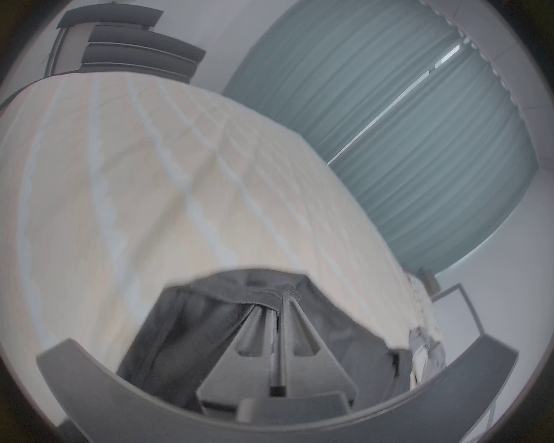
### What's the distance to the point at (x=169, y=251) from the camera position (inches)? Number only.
3.7

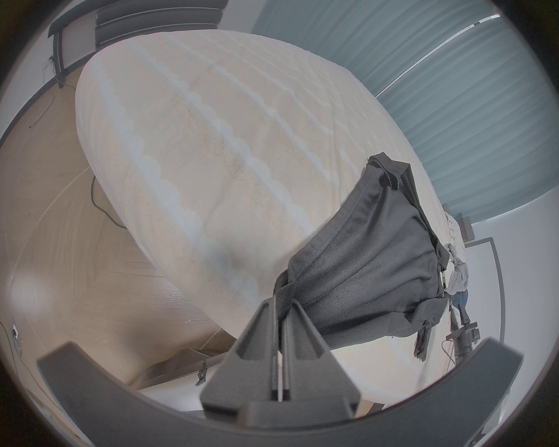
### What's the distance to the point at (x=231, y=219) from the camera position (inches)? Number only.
4.3

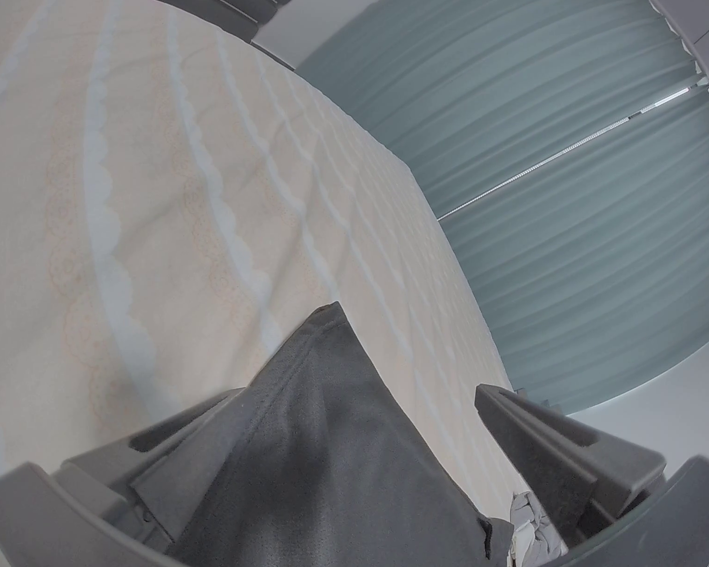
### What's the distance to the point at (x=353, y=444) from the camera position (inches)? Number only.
5.9

